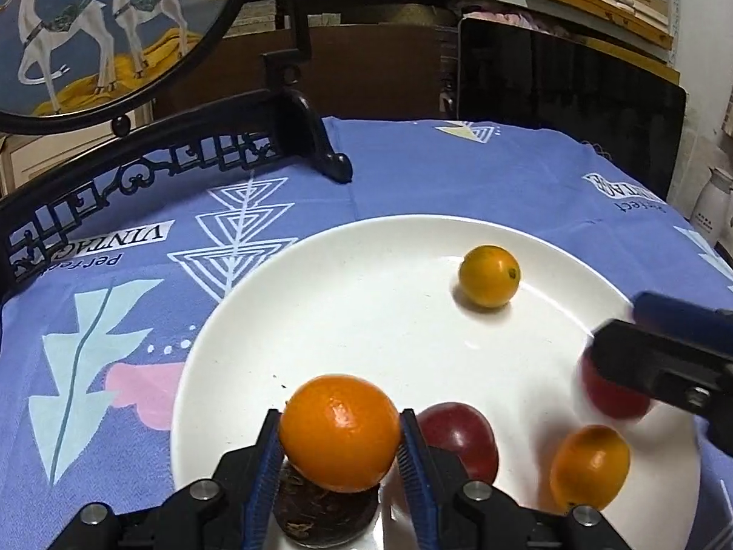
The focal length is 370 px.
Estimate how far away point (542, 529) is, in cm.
6.5
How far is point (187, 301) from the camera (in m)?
0.235
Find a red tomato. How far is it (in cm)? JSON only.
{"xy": [457, 429], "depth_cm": 12.1}
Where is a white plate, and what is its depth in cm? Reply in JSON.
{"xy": [359, 298], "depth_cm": 21.7}
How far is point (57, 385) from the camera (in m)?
0.189
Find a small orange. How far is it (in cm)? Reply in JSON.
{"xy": [339, 432], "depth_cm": 9.2}
